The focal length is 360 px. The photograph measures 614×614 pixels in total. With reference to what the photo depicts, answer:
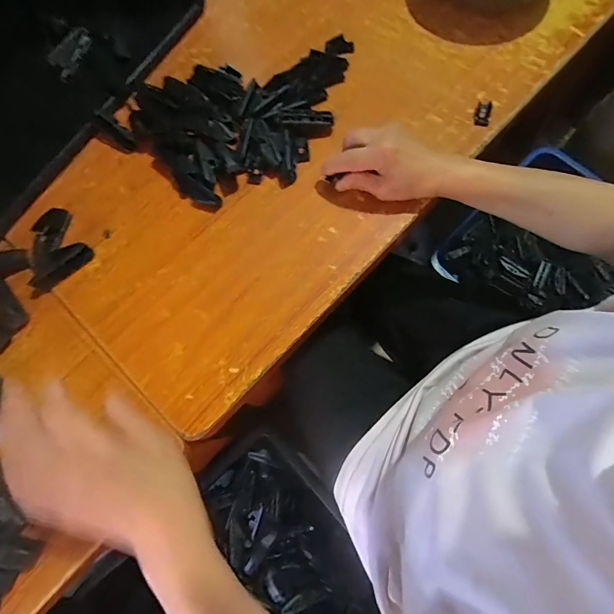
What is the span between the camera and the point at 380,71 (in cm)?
49.4

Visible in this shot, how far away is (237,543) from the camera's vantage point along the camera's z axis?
0.62 m

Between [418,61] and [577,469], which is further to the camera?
[418,61]

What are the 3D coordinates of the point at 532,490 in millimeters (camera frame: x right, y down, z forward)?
(133, 108, 198)

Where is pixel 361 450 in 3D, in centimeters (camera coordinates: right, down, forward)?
(6.7, 17.0, 41.8)

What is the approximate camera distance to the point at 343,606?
55.7 cm

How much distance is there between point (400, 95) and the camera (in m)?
0.48

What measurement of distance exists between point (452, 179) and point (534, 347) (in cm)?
20.5

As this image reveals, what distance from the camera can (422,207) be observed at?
1.391ft

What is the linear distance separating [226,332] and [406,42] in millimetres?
481

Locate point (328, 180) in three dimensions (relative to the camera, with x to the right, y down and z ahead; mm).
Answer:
(28, -154, 438)

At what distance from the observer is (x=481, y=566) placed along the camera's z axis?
195 millimetres

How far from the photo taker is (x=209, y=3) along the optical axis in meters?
0.57

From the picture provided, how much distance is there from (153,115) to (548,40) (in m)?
0.56

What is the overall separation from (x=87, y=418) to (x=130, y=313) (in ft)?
0.56

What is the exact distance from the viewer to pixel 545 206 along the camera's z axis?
0.37 metres

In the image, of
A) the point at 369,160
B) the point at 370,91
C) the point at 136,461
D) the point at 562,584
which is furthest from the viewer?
the point at 370,91

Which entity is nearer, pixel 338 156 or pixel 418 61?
pixel 338 156

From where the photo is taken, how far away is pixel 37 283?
17.44 inches

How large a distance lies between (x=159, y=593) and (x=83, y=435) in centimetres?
12.6

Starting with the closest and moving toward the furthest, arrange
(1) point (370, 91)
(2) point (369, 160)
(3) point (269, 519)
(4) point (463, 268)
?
(2) point (369, 160)
(1) point (370, 91)
(3) point (269, 519)
(4) point (463, 268)

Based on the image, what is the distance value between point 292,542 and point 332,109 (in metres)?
0.68
